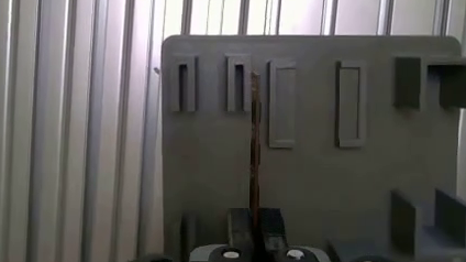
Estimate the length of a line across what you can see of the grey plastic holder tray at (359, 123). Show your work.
Real size ≈ 20.6 cm
Edge pixels: (163, 140), (456, 152)
Size in pixels = sqrt((456 - 163)^2 + (152 - 140)^2) = 293 px
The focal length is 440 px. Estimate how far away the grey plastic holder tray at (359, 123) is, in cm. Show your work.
Depth = focal length * real size / size in pixels = 440 * 20.6 / 293 = 30.9 cm
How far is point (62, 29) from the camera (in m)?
0.30
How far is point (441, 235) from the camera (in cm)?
29.2
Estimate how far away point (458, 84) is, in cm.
27.8
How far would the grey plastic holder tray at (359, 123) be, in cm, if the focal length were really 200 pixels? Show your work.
Depth = focal length * real size / size in pixels = 200 * 20.6 / 293 = 14.1 cm
